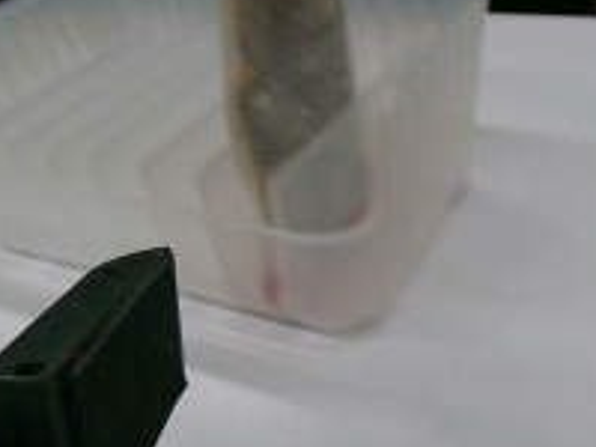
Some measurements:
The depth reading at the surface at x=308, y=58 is 21.2cm.
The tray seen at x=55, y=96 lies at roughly 31.1cm from the camera.
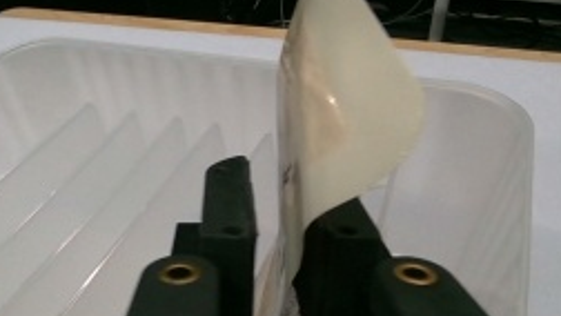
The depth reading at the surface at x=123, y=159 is 21.3cm.
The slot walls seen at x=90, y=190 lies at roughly 19.3cm from the camera.
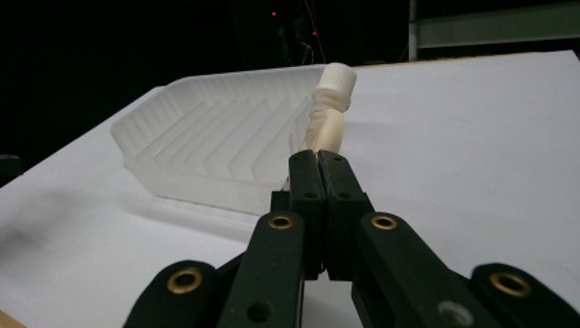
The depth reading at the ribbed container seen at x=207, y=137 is 31.0cm.
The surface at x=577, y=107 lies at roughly 29.8cm from the camera.
